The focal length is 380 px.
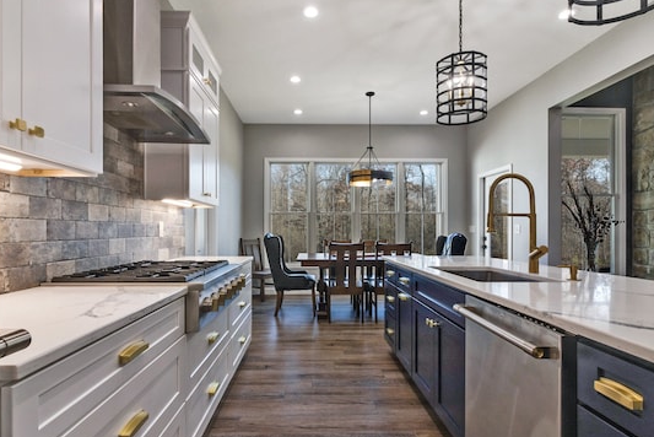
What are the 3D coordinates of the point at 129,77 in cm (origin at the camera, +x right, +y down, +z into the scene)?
(-100, -71, 193)

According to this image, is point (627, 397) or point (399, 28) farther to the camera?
point (399, 28)

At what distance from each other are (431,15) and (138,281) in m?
3.31

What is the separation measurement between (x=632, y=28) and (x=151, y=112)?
4.08 m

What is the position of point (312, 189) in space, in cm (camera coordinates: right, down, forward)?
(-27, -51, 692)

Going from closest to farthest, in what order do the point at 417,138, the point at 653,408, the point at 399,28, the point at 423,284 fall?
the point at 653,408, the point at 423,284, the point at 399,28, the point at 417,138

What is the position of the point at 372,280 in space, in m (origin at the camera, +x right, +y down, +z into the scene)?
(0.60, 0.83, 5.04)

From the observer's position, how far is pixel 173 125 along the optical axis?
7.40ft

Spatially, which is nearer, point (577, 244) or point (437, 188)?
point (577, 244)

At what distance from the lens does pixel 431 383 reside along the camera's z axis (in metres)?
2.18

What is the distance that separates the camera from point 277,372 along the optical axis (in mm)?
2955

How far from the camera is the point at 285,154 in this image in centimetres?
687

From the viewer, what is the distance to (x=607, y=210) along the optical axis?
4.92 metres

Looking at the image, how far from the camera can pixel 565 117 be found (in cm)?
517

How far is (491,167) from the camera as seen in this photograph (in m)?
6.09

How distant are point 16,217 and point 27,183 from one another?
0.16 metres

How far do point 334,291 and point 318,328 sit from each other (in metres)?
0.55

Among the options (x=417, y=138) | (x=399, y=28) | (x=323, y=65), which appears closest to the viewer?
(x=399, y=28)

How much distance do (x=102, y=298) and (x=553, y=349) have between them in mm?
1477

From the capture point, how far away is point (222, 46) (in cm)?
403

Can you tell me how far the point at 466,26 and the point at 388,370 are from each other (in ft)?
10.5

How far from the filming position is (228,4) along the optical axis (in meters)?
3.30

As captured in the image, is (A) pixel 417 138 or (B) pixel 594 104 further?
(A) pixel 417 138
